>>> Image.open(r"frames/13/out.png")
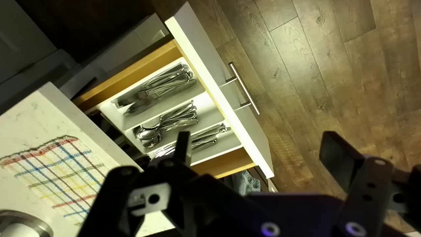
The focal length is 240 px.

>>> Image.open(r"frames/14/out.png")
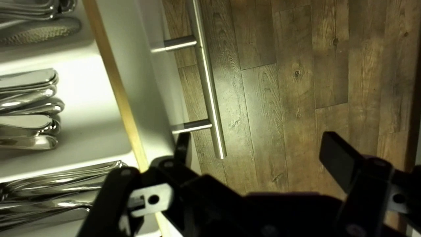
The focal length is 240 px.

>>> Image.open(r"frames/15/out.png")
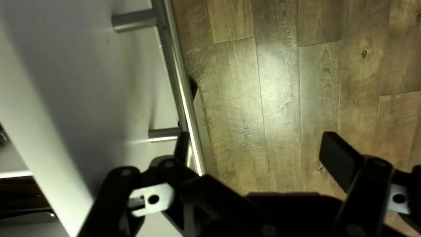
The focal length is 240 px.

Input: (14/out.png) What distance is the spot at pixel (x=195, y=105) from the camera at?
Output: Roughly 1016 millimeters
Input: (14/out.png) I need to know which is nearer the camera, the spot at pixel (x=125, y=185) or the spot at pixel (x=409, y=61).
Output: The spot at pixel (x=125, y=185)
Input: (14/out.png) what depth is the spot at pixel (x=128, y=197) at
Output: Roughly 94 millimeters
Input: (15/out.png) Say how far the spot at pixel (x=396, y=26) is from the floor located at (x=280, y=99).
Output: Roughly 453 millimeters
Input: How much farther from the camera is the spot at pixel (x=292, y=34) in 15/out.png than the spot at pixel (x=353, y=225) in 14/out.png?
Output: 782 millimeters
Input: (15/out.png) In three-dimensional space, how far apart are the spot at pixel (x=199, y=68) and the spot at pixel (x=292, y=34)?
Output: Roughly 360 millimeters
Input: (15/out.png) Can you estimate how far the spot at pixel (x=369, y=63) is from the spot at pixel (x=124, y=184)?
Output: Roughly 1020 millimeters
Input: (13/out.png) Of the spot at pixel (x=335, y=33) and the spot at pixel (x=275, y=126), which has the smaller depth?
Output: The spot at pixel (x=335, y=33)
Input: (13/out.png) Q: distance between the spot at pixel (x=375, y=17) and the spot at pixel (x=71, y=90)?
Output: Roughly 1307 millimeters
